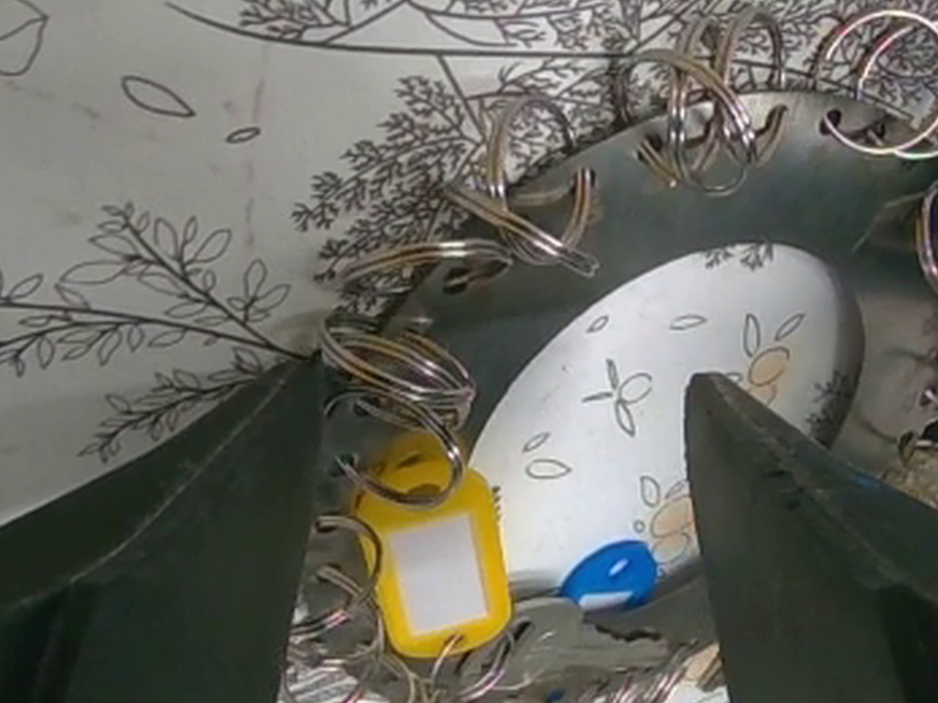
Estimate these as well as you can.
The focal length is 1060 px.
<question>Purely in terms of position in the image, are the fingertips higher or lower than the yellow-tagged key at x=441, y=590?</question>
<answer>higher</answer>
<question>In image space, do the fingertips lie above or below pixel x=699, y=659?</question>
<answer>above</answer>
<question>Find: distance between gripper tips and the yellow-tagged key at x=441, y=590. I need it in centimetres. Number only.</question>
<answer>4.8</answer>
